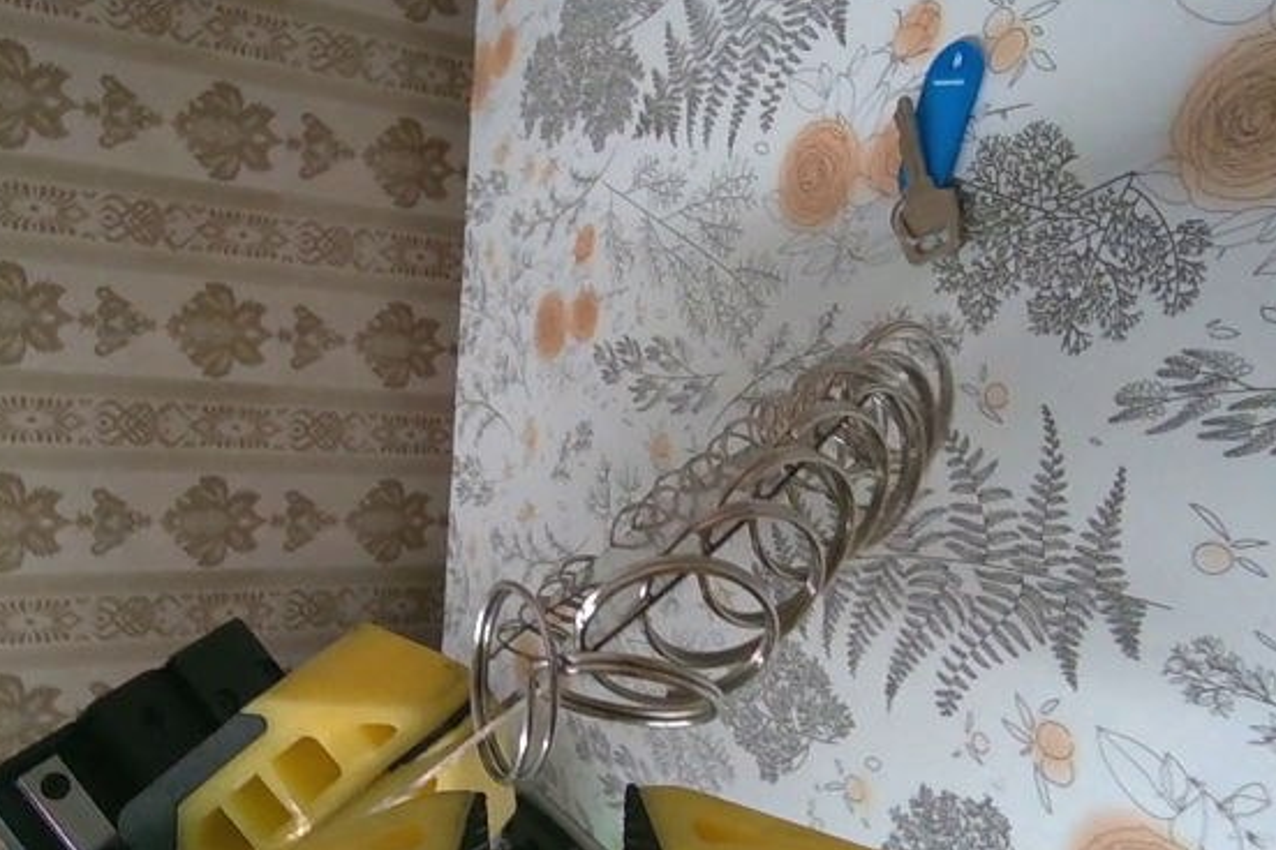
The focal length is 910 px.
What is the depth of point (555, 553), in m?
0.520
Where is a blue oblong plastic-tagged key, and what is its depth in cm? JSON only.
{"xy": [951, 81], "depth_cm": 27.8}
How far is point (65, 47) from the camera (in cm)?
59.4
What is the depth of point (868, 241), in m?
0.313
